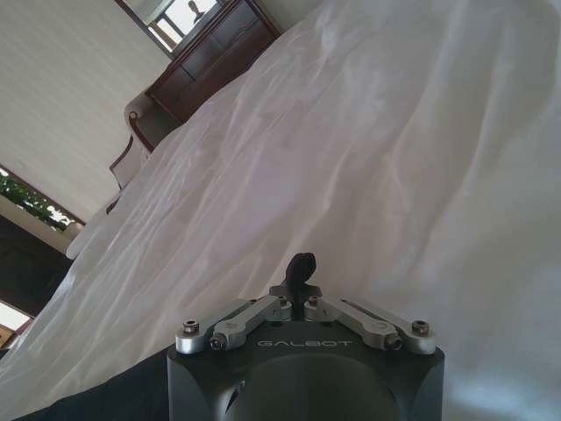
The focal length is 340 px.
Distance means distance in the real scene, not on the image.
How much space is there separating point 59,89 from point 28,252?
2254 mm

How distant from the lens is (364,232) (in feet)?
0.831

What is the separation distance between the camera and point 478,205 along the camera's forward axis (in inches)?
7.73

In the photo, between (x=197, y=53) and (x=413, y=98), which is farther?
(x=197, y=53)

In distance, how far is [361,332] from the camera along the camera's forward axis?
0.405ft

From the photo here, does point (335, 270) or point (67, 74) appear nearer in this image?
point (335, 270)

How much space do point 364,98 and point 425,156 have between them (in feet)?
0.537

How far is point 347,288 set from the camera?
230 millimetres

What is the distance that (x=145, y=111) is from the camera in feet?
9.267

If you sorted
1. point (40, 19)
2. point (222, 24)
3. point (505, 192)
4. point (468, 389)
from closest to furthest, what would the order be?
point (468, 389), point (505, 192), point (222, 24), point (40, 19)

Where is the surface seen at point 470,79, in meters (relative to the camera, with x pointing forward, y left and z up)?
(0.278, -0.158, 0.110)

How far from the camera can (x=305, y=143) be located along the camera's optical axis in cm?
42.5

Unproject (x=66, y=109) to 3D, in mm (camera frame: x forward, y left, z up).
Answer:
(3459, 2139, 1061)

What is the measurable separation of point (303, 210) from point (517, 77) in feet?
0.639

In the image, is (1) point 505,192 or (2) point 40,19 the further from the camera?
(2) point 40,19

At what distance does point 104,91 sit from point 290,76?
10.842 ft

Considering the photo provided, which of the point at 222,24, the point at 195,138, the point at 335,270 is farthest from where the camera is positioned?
the point at 222,24

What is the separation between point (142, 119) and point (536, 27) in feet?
9.733

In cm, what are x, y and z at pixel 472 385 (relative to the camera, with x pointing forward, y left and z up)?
(14.7, -8.4, -7.4)

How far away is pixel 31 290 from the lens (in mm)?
4194

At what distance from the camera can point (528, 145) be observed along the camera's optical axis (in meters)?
0.193

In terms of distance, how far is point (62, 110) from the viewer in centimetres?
347.1

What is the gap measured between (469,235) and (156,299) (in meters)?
0.348
